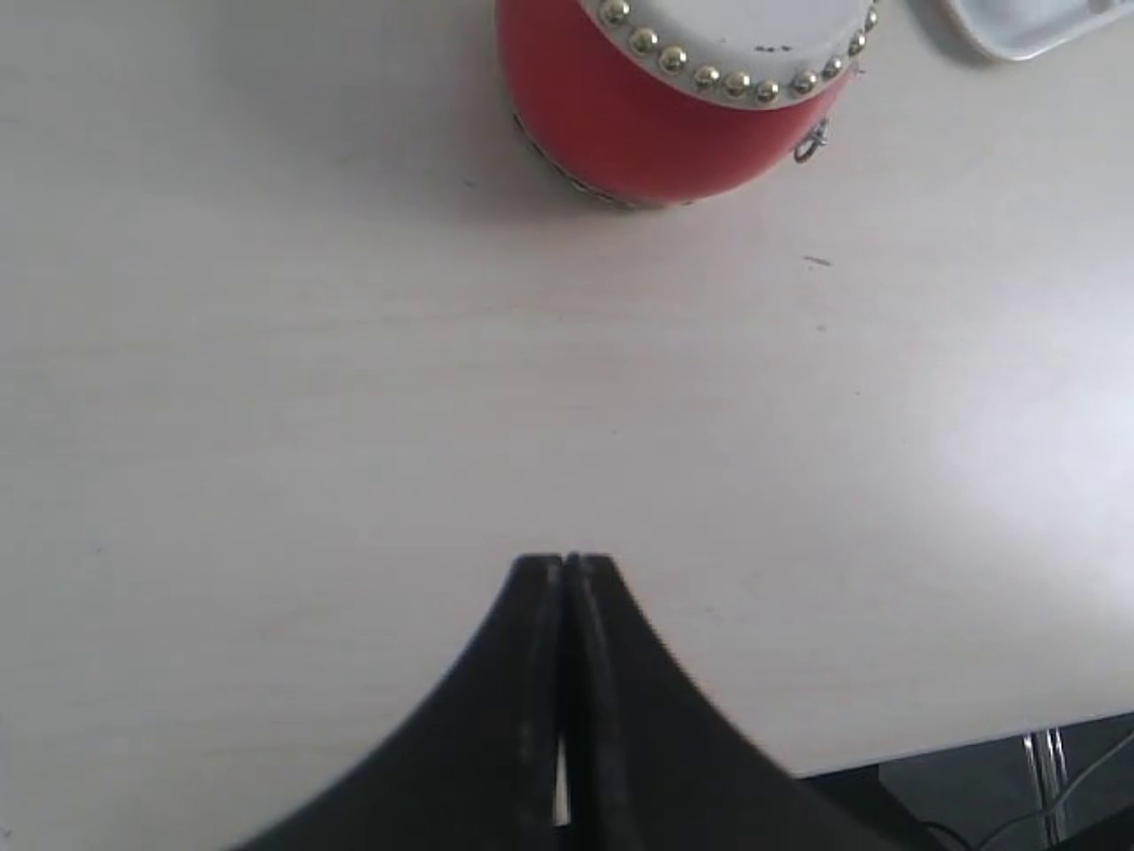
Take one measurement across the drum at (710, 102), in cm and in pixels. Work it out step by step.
True size ≈ 11.9 cm
Endpoints: (512, 102), (830, 102)
Size in the image = 830 − 512 = 318 px
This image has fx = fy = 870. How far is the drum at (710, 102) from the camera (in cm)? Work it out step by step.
Depth = focal length × true size ÷ size in the image = 870 × 11.9 ÷ 318 = 32.6 cm
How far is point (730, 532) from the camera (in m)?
0.361
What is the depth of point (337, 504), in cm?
31.9
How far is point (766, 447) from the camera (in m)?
0.374
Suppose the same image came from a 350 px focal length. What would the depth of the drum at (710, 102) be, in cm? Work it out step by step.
Depth = focal length × true size ÷ size in the image = 350 × 11.9 ÷ 318 = 13.1 cm
